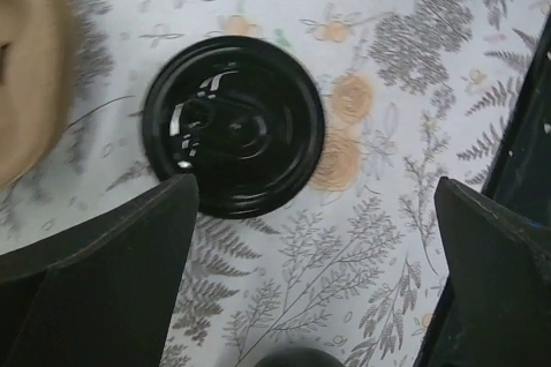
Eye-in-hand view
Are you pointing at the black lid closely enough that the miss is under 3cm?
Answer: Nope
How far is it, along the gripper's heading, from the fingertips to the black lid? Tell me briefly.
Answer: About 7.9cm, forward only.
